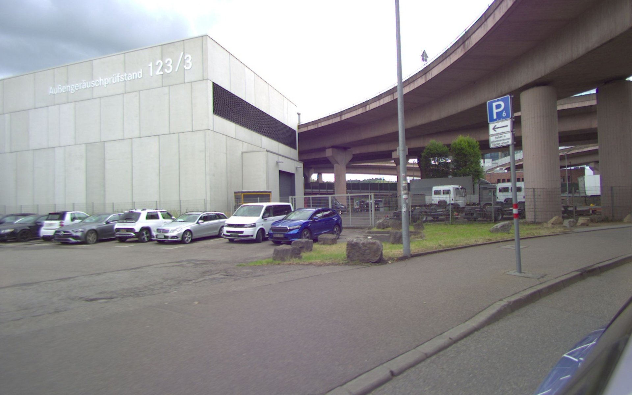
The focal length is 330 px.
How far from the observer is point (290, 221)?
48.1ft

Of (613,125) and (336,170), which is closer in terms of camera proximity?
(613,125)

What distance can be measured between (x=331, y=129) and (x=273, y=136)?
41.9ft

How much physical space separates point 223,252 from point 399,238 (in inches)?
281

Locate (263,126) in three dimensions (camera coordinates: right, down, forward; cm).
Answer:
(-582, -783, 3945)

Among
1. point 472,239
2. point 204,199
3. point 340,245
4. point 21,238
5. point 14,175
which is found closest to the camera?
point 472,239

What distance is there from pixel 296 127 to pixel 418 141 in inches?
1082

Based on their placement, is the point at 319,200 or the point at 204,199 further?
the point at 204,199

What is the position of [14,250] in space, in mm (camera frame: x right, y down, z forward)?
(-12398, 2280, 13631)

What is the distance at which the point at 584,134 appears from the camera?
58.7 m

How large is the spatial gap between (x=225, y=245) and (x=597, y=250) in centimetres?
1267

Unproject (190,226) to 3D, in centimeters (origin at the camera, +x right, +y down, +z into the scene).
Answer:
(-586, 152, 1581)

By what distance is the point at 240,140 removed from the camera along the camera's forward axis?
33.9 meters

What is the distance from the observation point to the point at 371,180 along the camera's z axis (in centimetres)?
7578

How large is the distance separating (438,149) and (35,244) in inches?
2029

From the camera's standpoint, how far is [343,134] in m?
50.9

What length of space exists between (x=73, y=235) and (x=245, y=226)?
317 inches

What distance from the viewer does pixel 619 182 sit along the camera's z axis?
21203 millimetres

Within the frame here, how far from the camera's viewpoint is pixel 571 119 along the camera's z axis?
49258mm

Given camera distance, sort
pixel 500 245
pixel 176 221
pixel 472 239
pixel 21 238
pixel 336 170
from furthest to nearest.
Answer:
pixel 336 170 > pixel 21 238 > pixel 176 221 > pixel 472 239 > pixel 500 245

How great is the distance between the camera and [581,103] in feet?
149

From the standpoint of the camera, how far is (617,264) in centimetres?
693

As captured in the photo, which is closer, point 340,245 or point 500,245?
point 500,245
